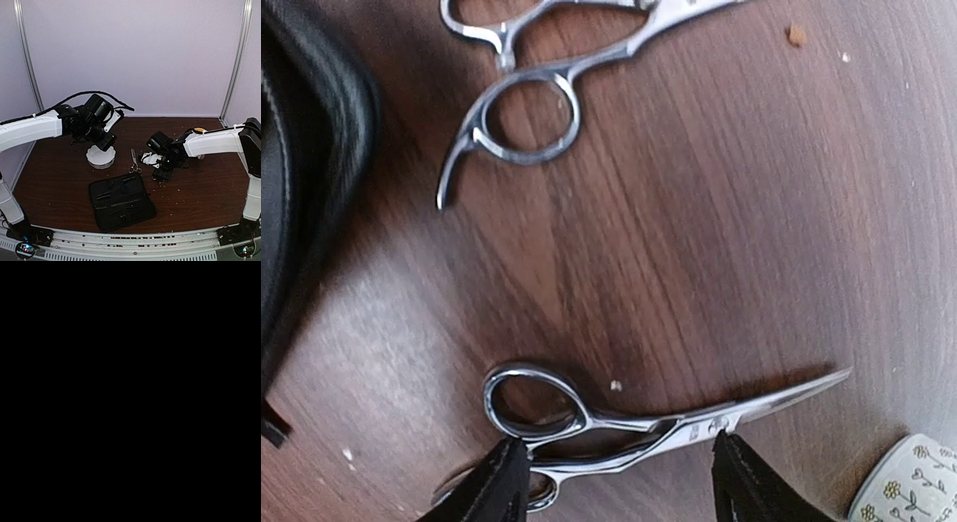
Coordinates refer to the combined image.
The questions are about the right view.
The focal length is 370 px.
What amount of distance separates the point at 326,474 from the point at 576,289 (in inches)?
4.29

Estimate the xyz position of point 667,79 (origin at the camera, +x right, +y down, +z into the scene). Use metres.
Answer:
(0.015, -0.051, 0.096)

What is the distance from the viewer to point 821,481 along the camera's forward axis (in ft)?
0.507

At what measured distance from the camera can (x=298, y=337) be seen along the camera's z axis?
7.6 cm

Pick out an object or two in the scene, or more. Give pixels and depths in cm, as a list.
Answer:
- plain scissors (642, 426): 11.0 cm

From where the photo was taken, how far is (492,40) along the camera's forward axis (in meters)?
0.078

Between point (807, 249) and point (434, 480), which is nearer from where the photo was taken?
point (434, 480)

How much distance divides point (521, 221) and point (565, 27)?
0.176ft

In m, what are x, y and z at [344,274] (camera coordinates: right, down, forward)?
(-0.070, 0.004, 0.079)

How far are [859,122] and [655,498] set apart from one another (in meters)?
0.169

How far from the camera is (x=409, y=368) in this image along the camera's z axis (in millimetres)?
88

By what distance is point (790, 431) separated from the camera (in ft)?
0.444

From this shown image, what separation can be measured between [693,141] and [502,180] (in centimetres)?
5.4

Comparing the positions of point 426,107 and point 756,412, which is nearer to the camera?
point 426,107

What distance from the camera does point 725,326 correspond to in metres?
0.114

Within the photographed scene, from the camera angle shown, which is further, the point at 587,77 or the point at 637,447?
the point at 637,447

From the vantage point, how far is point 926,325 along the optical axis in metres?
0.163

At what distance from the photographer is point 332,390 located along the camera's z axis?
8.1 centimetres
